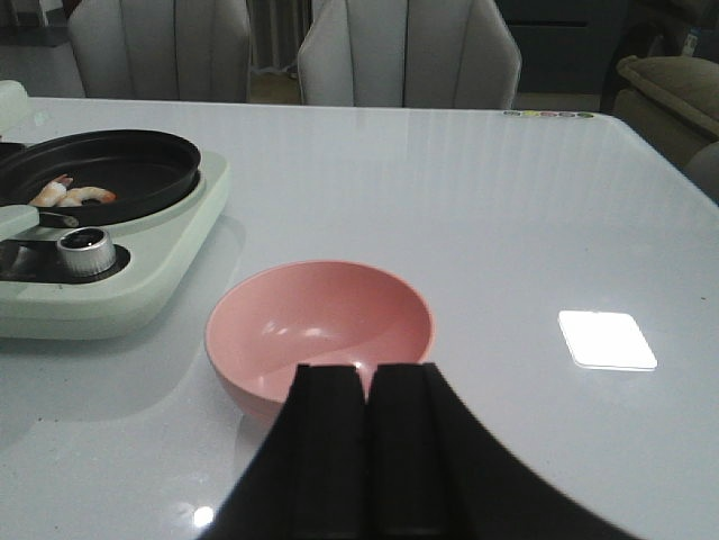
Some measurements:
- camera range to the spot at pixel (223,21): 1427 millimetres
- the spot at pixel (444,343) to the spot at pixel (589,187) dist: 346 millimetres
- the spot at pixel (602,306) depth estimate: 446 millimetres
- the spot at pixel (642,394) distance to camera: 364 millimetres
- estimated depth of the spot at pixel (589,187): 643 millimetres
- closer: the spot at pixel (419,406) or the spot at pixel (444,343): The spot at pixel (419,406)
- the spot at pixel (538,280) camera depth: 477 millimetres
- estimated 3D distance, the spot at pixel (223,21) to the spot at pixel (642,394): 1373 millimetres
